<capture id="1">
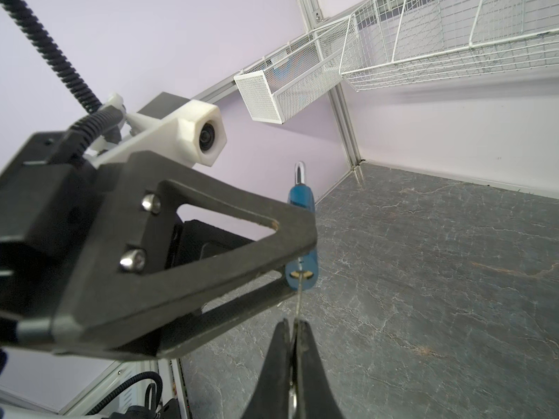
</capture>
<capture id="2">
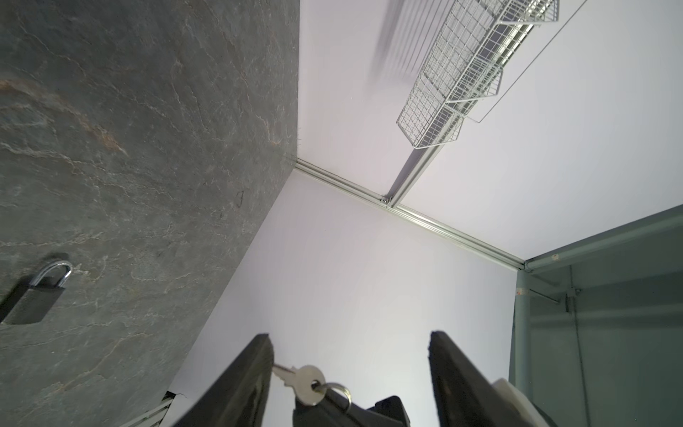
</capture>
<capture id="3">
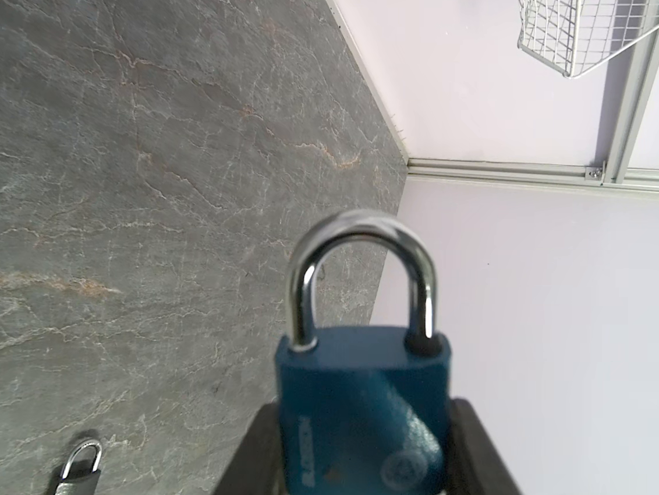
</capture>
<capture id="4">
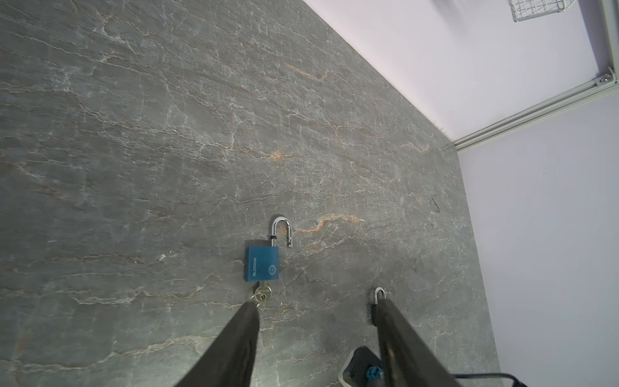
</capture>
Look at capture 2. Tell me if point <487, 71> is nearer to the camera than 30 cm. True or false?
false
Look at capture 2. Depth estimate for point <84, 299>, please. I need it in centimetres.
Approximately 25.5 cm.
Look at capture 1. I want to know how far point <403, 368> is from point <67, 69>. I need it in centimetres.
About 46.5 cm apart.
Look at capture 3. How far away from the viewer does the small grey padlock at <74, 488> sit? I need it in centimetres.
Estimated at 32.0 cm.
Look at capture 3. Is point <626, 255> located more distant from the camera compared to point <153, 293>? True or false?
true
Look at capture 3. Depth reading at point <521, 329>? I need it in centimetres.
70.1 cm, roughly.
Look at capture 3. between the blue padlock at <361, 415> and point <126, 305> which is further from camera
That would be point <126, 305>.
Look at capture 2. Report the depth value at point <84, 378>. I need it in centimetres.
It's roughly 29.6 cm from the lens.
